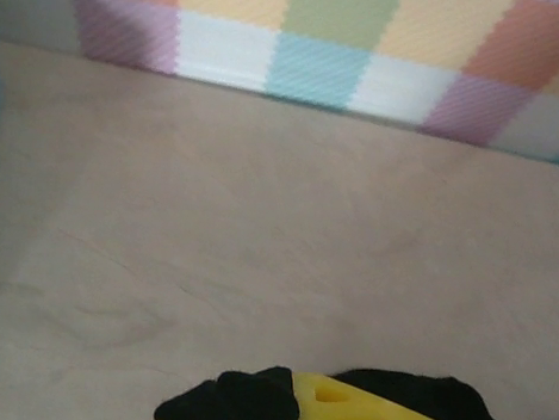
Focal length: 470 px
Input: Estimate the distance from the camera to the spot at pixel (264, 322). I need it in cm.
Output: 36.7
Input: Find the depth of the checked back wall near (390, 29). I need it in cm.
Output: 40.3
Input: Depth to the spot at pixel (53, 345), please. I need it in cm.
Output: 32.6
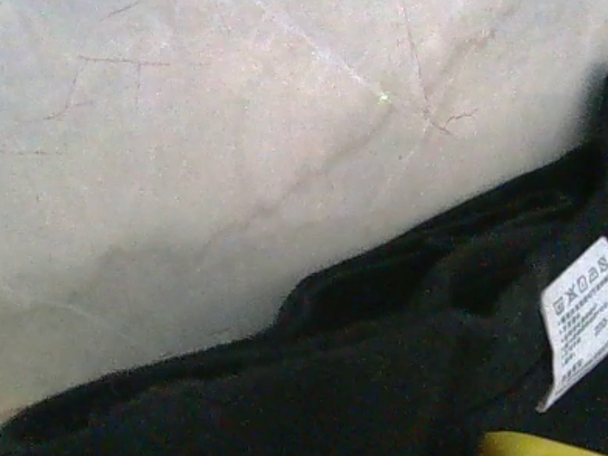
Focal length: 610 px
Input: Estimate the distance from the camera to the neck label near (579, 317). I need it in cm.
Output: 11.7
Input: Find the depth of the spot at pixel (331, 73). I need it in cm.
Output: 10.9
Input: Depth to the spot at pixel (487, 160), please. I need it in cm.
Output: 13.7
